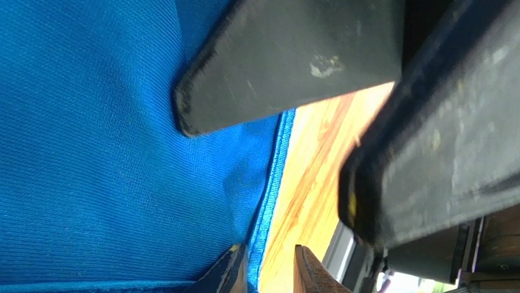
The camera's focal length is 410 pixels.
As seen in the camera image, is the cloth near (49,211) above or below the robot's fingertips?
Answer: above
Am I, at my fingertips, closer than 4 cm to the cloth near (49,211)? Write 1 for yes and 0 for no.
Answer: 0
